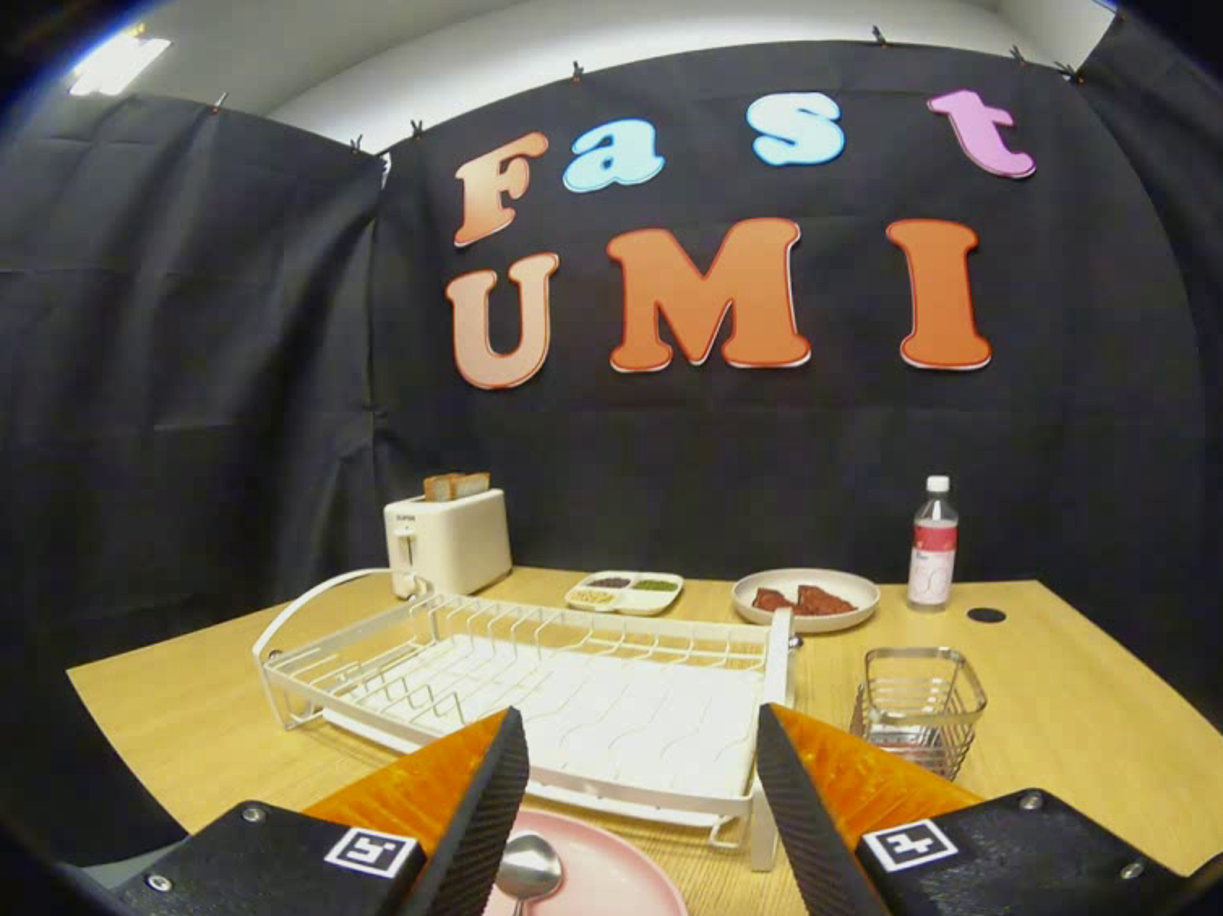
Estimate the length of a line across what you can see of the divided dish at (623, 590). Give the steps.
True size ≈ 15.4 cm
Edge pixels: (566, 593), (680, 593)
Size in pixels = 680 - 566 = 114 px
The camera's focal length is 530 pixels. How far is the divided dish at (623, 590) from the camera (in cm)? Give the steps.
Distance = focal length * true size / size in pixels = 530 * 15.4 / 114 = 71.6 cm
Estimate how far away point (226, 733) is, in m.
0.32
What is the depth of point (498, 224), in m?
0.95
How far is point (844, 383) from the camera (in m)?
0.77
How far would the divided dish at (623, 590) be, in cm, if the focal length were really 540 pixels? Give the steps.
Distance = focal length * true size / size in pixels = 540 * 15.4 / 114 = 72.9 cm
